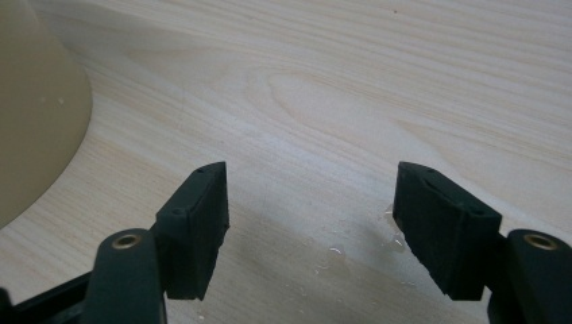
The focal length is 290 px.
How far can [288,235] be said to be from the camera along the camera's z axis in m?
0.115

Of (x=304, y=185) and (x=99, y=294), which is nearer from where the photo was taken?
(x=99, y=294)

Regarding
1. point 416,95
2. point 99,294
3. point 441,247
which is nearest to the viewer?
point 99,294

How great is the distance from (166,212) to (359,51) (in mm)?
142

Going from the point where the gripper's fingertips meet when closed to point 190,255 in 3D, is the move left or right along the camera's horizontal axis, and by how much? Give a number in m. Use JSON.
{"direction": "left", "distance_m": 0.030}

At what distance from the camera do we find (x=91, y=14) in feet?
0.628

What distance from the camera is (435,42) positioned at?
168mm

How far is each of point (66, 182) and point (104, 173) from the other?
1.7cm

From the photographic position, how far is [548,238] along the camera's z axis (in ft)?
0.206

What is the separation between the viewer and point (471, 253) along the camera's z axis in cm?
6.7

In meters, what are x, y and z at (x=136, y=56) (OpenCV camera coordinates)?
(-0.087, -0.062, 0.170)

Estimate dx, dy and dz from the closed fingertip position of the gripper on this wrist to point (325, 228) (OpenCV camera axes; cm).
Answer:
(0.7, 2.0, 0.3)

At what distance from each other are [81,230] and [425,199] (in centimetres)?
12.8

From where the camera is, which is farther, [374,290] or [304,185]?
[304,185]

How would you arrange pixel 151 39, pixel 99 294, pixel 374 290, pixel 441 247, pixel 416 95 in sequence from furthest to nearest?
pixel 151 39
pixel 416 95
pixel 374 290
pixel 441 247
pixel 99 294

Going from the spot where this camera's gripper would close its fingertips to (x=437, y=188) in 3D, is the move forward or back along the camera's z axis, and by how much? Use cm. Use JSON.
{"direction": "back", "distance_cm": 3.6}

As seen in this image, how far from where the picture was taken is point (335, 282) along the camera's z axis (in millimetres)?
105

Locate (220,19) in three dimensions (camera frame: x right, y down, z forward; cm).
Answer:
(-4.1, -9.0, 18.5)

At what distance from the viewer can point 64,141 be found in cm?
13.1

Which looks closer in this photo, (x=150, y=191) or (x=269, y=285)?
(x=269, y=285)

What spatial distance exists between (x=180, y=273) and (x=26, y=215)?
0.101m

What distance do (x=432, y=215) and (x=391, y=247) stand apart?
39 millimetres

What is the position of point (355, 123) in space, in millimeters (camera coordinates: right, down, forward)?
(34, -18, 141)

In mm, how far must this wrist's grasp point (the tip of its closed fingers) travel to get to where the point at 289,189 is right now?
15

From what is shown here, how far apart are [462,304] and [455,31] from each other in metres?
0.151

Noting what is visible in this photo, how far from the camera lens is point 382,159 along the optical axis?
0.130 meters

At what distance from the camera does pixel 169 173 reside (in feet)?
0.428
